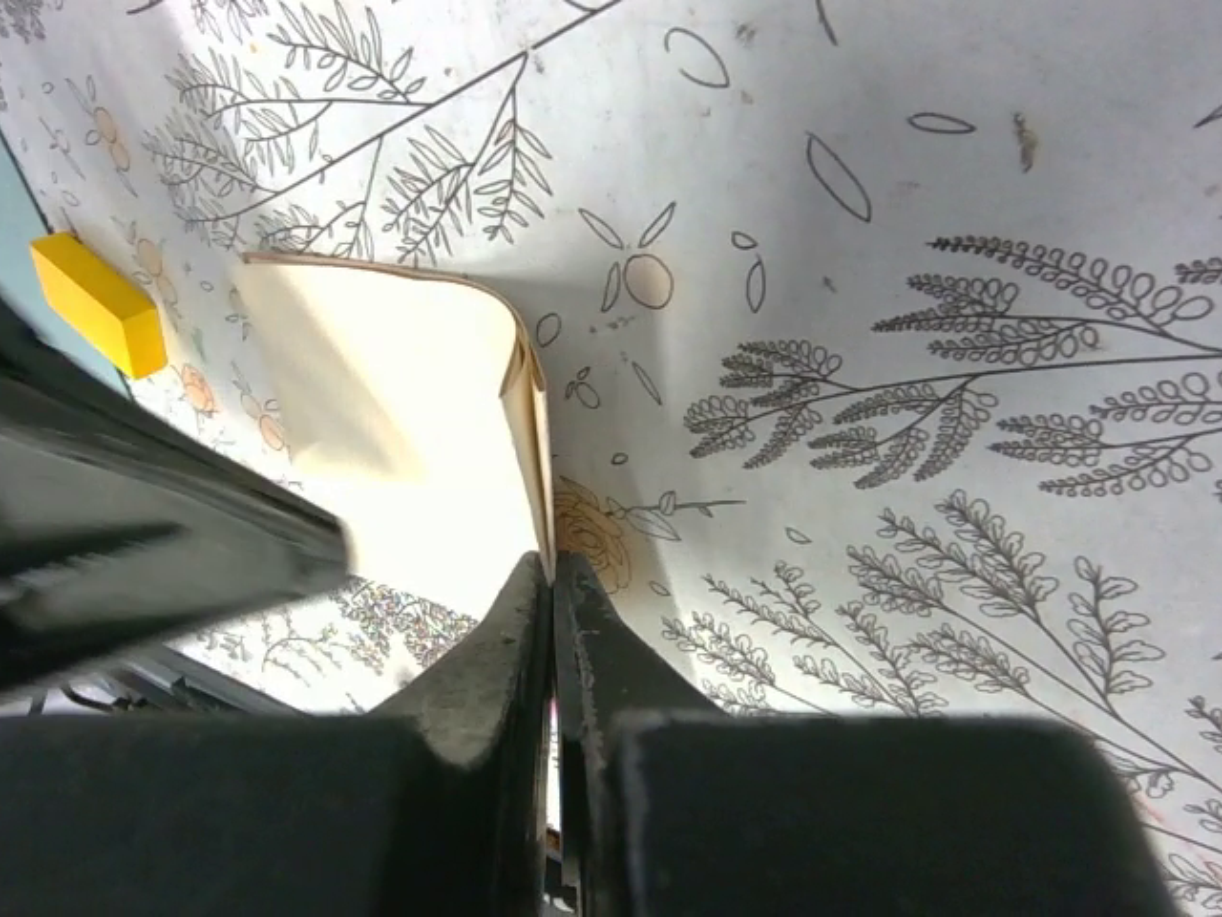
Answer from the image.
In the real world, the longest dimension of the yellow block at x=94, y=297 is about 5.6 centimetres.
